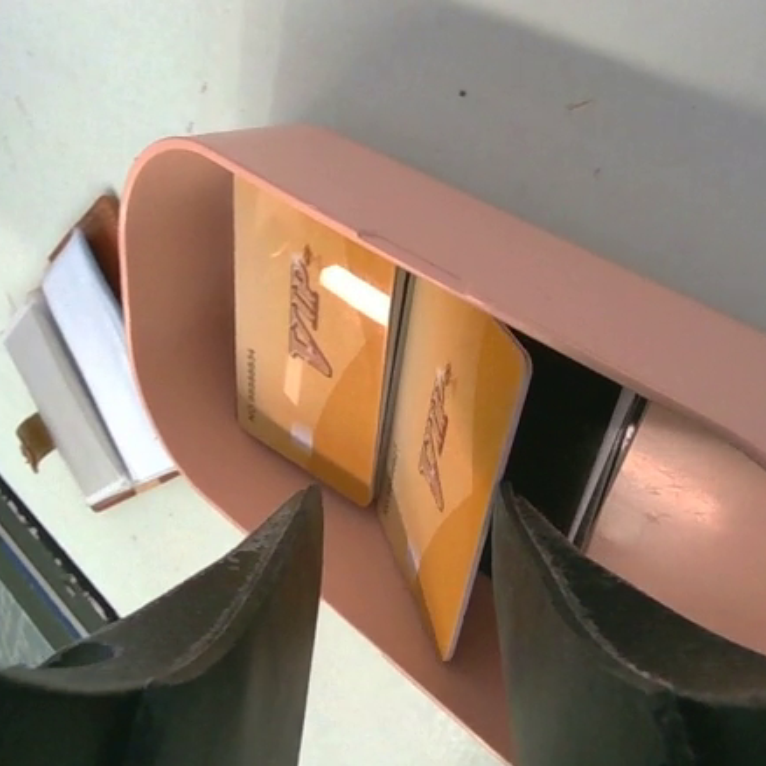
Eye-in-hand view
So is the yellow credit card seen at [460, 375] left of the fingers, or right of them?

right

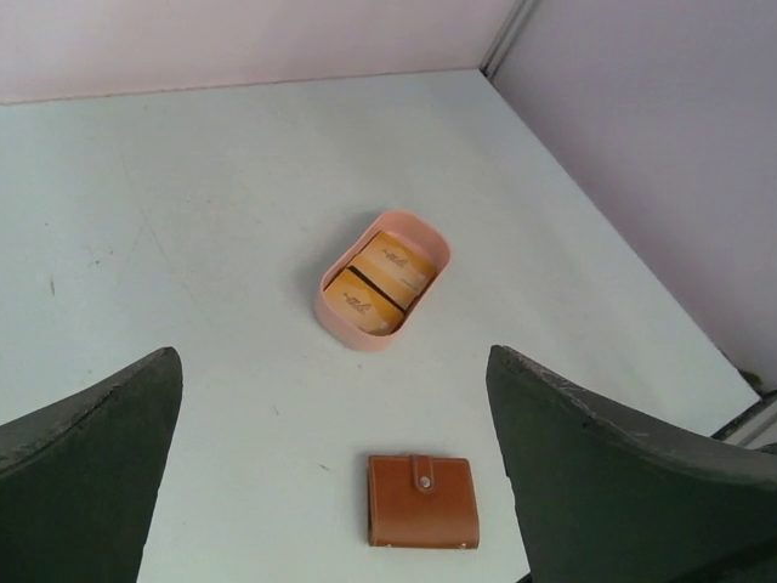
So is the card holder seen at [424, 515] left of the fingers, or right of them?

right

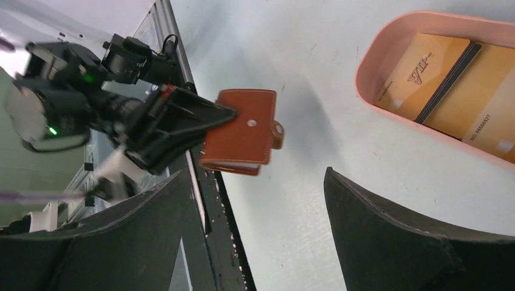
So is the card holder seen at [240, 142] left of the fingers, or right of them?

left

